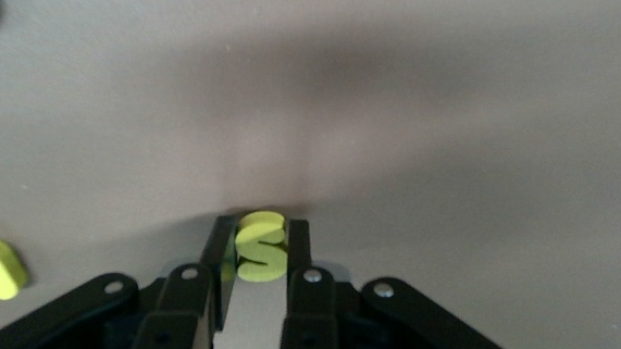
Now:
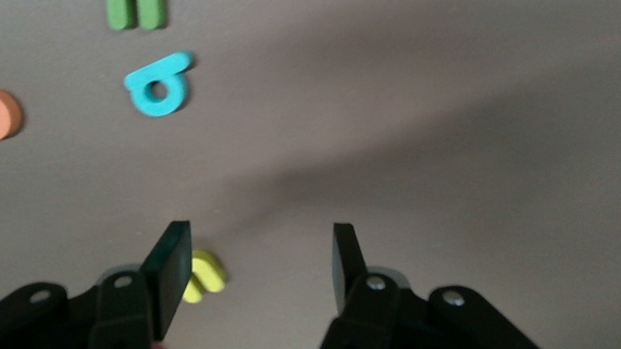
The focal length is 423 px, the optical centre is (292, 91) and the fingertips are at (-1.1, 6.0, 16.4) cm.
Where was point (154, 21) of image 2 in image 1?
out of view
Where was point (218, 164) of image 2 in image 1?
[33, 122]
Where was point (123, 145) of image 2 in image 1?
out of view
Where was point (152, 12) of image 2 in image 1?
out of view
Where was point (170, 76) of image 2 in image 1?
out of view
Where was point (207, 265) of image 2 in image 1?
out of view
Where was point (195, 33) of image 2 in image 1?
out of view
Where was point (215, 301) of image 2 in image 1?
[3, 311]
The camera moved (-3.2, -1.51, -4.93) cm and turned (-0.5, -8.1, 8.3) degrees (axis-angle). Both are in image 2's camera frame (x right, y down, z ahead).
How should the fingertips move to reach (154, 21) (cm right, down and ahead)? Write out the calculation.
Same point in image 1: out of view, so can't triangulate
Estimated depth ≈ 18.9 cm
Right of the camera = (x - centre x) * depth / focal length = (154 - 292) * 18.9 / 423 = -6.2 cm
Down from the camera = (y - centre y) * depth / focal length = (21 - 91) * 18.9 / 423 = -3.1 cm
From the fingertips = (right, down, depth) - fingertips = (-6.2, -3.1, 18.9) - (-1.1, 6.0, 16.4) = (-5.1, -9.1, 2.5) cm
Between the fingers? no
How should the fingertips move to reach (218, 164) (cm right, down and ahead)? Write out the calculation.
Same point in image 1: (33, 122)
Lens distortion: small
Without the rotation = (33, 122) rotated by (0.5, 8.1, -8.3) degrees = (115, 147)
Disparity in x = 115 - 218 = -103 px
Pixels from centre = 115 - 292 = -177 px
Depth = (focal length * move right - pixels from centre * move ahead) / disparity = (423 * (-3.2) - (-177) * (-4.93)) / (-103) = (-1353.6 - 872.61) / (-103) = -2226.21 / (-103) = 21.6 cm
Right of the camera = (x - centre x) * depth / focal length = (218 - 292) * 21.6 / 423 = -3.8 cm
Down from the camera = (y - centre y) * depth / focal length = (164 - 91) * 21.6 / 423 = 3.7 cm
From the fingertips = (right, down, depth) - fingertips = (-3.8, 3.7, 21.6) - (-1.1, 6.0, 16.4) = (-2.7, -2.3, 5.2) cm
Between the fingers? no
